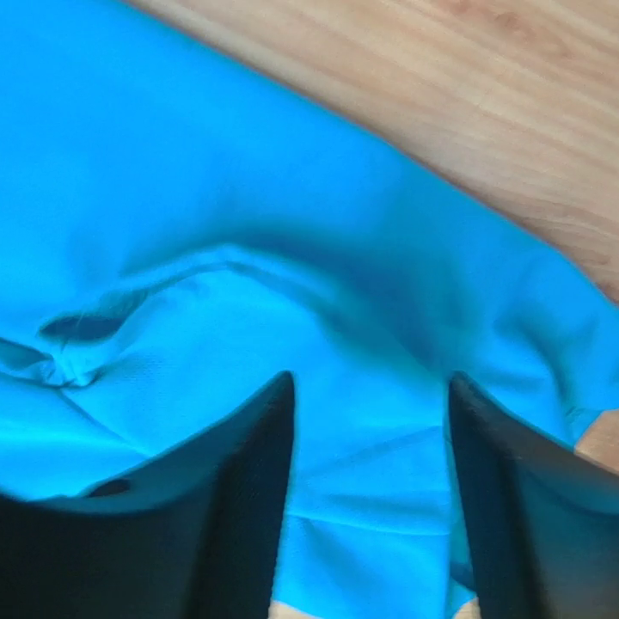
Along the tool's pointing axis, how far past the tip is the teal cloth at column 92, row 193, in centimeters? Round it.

about 7 centimeters

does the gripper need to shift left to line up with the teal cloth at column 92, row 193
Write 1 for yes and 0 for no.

1

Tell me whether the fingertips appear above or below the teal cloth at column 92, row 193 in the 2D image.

below

